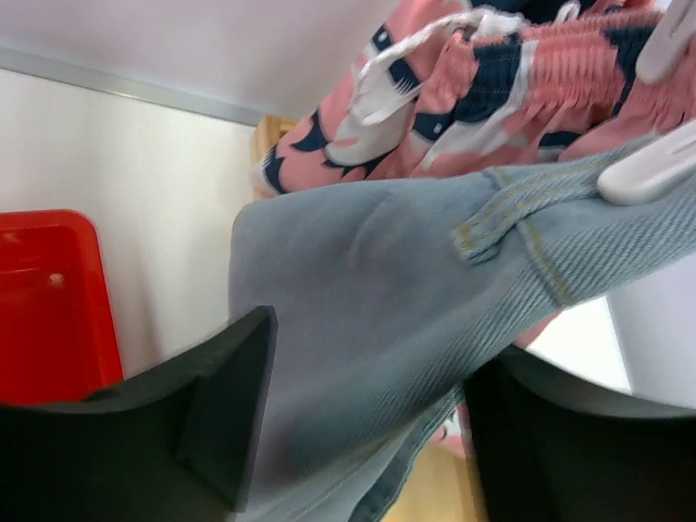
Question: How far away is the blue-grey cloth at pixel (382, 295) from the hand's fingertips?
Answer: 2 cm

